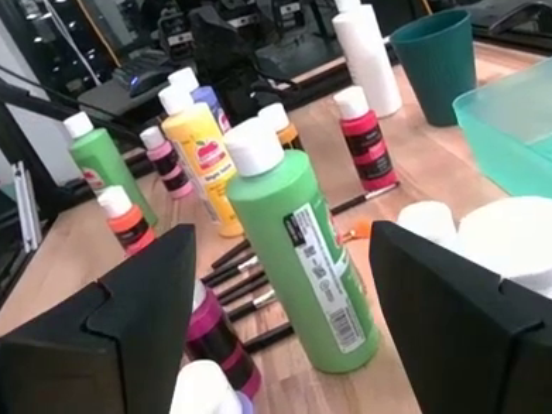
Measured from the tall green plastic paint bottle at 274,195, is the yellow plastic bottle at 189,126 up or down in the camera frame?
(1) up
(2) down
1
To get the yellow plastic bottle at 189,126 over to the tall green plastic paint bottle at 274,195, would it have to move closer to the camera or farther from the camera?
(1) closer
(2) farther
1
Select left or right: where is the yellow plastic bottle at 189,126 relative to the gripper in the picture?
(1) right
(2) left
2
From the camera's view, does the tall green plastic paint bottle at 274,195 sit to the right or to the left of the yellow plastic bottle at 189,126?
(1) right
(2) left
1
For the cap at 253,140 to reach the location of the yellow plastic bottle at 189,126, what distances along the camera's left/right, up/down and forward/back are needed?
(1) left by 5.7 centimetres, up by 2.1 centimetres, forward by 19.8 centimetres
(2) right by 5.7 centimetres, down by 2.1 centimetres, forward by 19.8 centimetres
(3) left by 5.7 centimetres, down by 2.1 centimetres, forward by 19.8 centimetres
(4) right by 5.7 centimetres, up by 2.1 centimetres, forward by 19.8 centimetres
1
